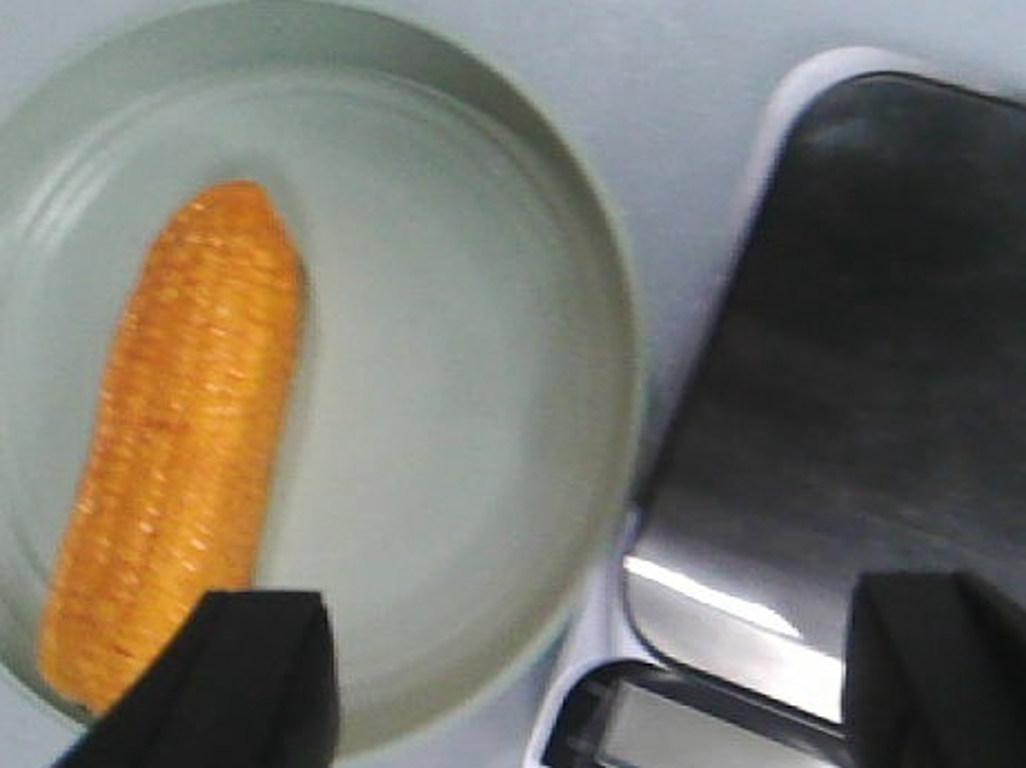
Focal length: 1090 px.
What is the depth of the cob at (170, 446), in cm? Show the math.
Real size ≈ 4.2 cm
Endpoints: (94, 427), (269, 471)
Apparent size = sqrt((269 - 94)^2 + (471 - 427)^2) = 180 px
Depth = focal length * real size / apparent size = 1090 * 4.2 / 180 = 25.4 cm
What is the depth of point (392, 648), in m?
0.29
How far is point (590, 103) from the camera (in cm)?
28.8
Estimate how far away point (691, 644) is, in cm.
25.1
